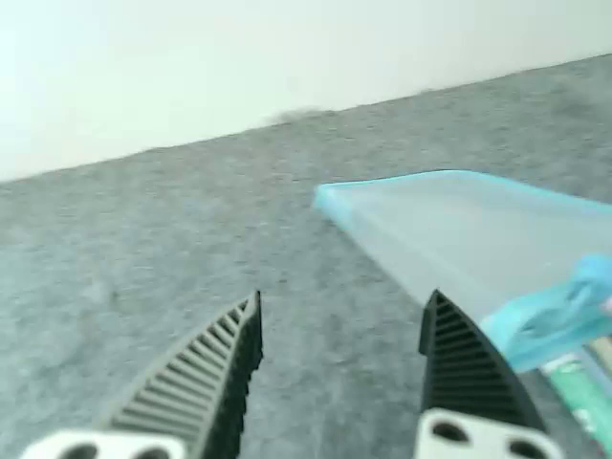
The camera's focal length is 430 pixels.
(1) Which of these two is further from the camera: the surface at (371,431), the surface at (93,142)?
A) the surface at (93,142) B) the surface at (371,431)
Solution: A)
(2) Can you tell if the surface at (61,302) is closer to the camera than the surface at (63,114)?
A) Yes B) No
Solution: A)
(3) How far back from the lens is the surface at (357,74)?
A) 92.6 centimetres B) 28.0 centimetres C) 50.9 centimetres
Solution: C)
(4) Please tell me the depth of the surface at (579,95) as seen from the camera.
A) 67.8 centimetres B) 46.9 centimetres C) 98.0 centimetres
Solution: B)
